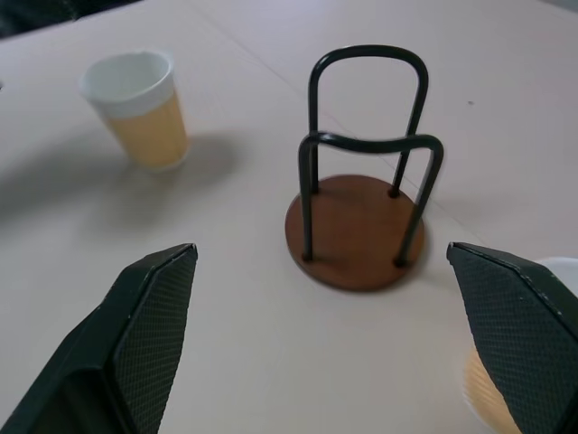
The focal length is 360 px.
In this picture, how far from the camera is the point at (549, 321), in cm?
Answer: Roughly 6.4 cm from the viewpoint.
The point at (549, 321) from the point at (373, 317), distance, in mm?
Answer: The distance is about 181 mm.
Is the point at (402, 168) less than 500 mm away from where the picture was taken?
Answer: Yes.
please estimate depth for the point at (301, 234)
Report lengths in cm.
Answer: I'd estimate 27.7 cm.
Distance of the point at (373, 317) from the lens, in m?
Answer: It's roughly 0.238 m from the lens.
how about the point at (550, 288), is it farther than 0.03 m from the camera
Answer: Yes.
